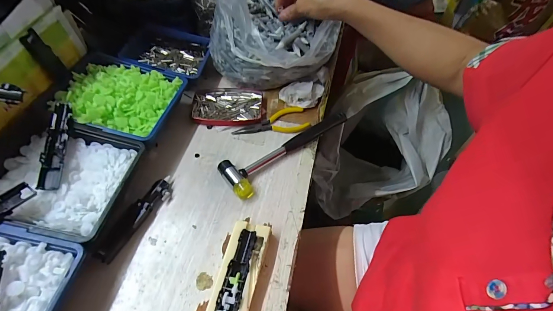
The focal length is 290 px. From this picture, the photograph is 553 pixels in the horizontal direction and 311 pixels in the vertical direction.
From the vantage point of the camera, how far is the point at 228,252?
351 millimetres

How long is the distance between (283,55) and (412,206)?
734 millimetres

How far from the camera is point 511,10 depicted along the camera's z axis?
145.2 cm

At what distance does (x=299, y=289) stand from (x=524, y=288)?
378mm

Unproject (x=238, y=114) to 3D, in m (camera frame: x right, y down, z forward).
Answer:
(-0.067, -0.072, 0.514)

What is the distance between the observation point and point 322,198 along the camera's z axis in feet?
2.499

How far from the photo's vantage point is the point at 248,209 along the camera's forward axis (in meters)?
0.405

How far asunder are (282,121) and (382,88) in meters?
0.297

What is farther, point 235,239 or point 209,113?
point 209,113

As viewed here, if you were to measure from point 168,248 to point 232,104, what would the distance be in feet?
0.878

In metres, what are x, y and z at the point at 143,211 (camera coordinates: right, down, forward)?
(-0.173, 0.073, 0.381)

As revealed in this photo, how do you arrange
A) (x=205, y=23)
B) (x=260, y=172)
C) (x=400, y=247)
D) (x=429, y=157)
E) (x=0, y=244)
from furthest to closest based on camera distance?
(x=429, y=157) → (x=205, y=23) → (x=260, y=172) → (x=400, y=247) → (x=0, y=244)

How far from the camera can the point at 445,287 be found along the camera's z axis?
237mm

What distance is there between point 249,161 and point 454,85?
1.015 ft

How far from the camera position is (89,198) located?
0.364 m

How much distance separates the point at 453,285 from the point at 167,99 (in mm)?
425

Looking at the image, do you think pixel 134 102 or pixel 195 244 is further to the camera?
pixel 134 102

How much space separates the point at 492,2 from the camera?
145.0 centimetres

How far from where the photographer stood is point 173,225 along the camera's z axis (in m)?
0.390

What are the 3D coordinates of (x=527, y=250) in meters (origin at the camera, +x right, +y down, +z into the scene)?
(0.169, 0.064, 0.198)

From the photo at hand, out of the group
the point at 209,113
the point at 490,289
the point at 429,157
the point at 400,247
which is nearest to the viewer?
the point at 490,289

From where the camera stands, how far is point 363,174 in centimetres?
88.3

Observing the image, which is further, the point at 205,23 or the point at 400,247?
the point at 205,23
